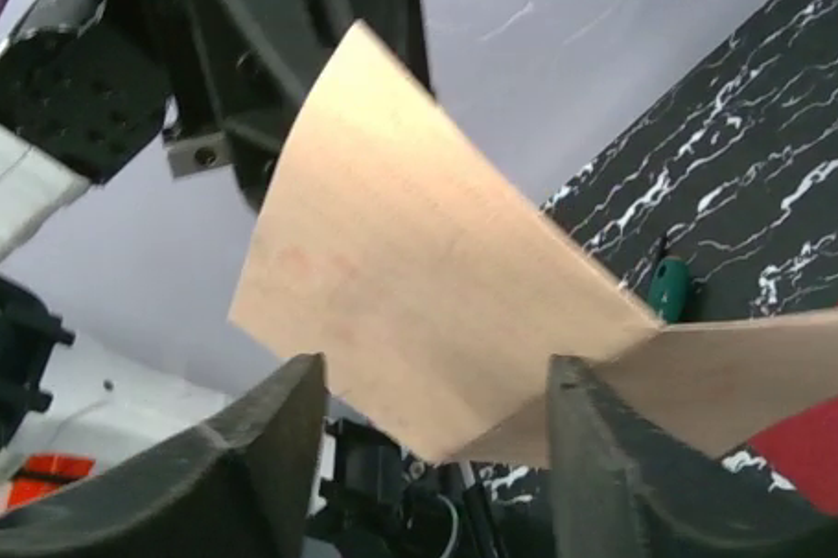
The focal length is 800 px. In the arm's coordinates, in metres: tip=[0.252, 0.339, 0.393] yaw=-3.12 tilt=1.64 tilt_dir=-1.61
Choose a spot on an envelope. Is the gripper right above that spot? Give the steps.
Envelope: at (415, 277)
Going straight down, the gripper lands at: (461, 392)
Offset right in the image ~ 0.006 m, after correcting for the viewing angle (in raw pixels, the point is left of the landing spot)
Offset up in the image ~ 0.012 m
Image right, in the arm's axes = (cos(yaw), sin(yaw)) = (cos(-3.12), sin(-3.12)) = (-1.000, -0.022)
Image up, in the arm's axes = (-sin(yaw), cos(yaw)) = (0.022, -1.000)
Move = offset right * image right + offset up * image up = 0.006 * (-1.000, -0.022) + 0.012 * (0.022, -1.000) = (-0.006, -0.012) m
Goal = tip + move = (0.252, 0.339) + (-0.006, -0.012) = (0.246, 0.327) m
Length of the move = sqrt((-0.006)**2 + (-0.012)**2) = 0.013 m
Lined up (within 0.02 m)? 0.013 < 0.02, so yes
